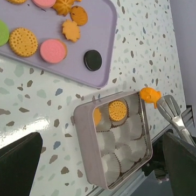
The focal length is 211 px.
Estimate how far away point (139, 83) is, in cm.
61.1
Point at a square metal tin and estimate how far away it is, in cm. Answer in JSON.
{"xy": [84, 148], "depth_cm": 43.6}
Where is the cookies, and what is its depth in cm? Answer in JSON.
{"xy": [23, 42], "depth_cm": 34.7}
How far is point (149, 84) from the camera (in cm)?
65.4
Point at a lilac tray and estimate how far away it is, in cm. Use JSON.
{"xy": [98, 37], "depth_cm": 48.8}
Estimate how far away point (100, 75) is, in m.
0.489
